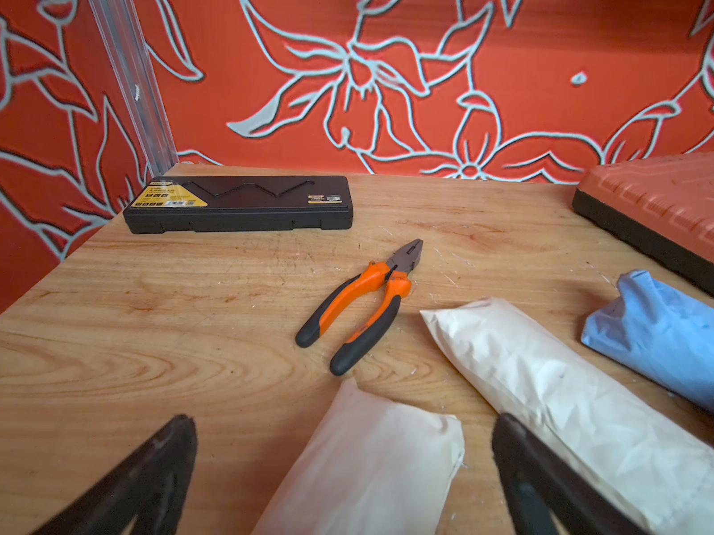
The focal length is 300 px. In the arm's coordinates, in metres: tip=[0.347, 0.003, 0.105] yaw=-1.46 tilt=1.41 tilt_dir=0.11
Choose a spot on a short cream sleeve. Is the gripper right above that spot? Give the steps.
Short cream sleeve: pixel (367, 468)
Where the gripper would land: (341, 489)
Offset right in the image ≈ 0.011 m
Offset up in the image ≈ 0.007 m
Image right, in the arm's axes = (cos(yaw), sin(yaw)) = (cos(-1.46), sin(-1.46)) = (0.111, -0.994)
Image up, in the arm's axes = (-sin(yaw), cos(yaw)) = (0.994, 0.111)
Move = offset right × image right + offset up × image up = 0.011 × (0.111, -0.994) + 0.007 × (0.994, 0.111) = (0.008, -0.010) m
Target = tip + move = (0.347, 0.003) + (0.008, -0.010) = (0.355, -0.007) m
Length of the move = √(0.008² + (-0.010)²) = 0.013 m
Lined up (within 0.02 m)? 0.013 < 0.02, so yes
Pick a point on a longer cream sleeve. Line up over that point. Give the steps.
Longer cream sleeve: pixel (558, 393)
Where the gripper would land: (341, 489)
Offset right in the image ≈ 0.112 m
Offset up in the image ≈ 0.040 m
Image right, in the arm's axes = (cos(yaw), sin(yaw)) = (cos(-1.46), sin(-1.46)) = (0.111, -0.994)
Image up, in the arm's axes = (-sin(yaw), cos(yaw)) = (0.994, 0.111)
Move = offset right × image right + offset up × image up = 0.112 × (0.111, -0.994) + 0.040 × (0.994, 0.111) = (0.052, -0.107) m
Target = tip + move = (0.347, 0.003) + (0.052, -0.107) = (0.399, -0.104) m
Length of the move = √(0.052² + (-0.107)²) = 0.119 m
Lined up already (within 0.02 m)? 0.119 ≥ 0.02, so no
